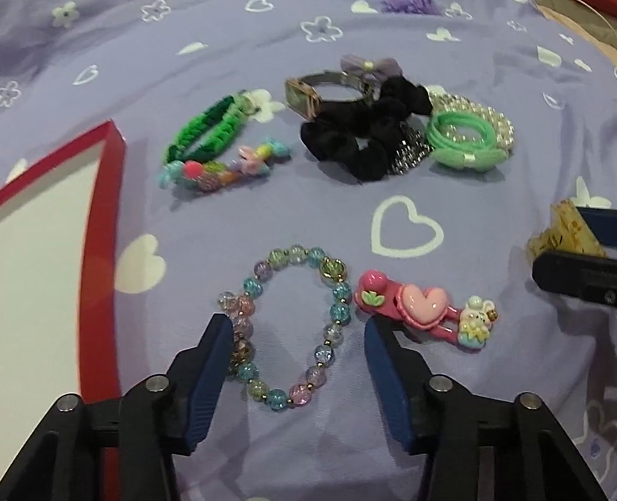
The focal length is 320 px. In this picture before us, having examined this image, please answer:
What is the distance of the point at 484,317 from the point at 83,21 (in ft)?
1.78

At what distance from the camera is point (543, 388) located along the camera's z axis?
87mm

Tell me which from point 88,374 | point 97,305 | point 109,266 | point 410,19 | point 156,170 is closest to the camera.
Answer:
point 88,374

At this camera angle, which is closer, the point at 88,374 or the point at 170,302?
the point at 88,374

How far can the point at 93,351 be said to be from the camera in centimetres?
11.1

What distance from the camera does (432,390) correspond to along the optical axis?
2.87 inches

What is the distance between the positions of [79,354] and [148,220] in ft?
0.32

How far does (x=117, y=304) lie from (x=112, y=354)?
0.03m

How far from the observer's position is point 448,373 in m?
0.11

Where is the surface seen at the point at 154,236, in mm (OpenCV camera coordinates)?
(-88, -8, 167)

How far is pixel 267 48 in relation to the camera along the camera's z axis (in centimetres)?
26.9

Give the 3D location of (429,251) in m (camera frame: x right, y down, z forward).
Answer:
(0.056, 0.001, 0.141)

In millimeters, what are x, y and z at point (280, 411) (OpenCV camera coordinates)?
(-10, 61, 110)

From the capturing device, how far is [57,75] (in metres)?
0.28

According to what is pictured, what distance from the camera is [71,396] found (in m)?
0.07

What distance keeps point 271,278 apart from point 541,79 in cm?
34.9

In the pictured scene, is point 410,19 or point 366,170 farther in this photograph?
point 410,19

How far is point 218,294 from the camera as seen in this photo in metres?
0.14

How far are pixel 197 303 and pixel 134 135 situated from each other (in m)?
0.18

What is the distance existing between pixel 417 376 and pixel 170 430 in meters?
0.07

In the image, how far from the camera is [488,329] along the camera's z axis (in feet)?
0.36

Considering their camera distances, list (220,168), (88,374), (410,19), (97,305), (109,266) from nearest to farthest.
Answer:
1. (88,374)
2. (97,305)
3. (109,266)
4. (220,168)
5. (410,19)

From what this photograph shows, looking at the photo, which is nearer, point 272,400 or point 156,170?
point 272,400
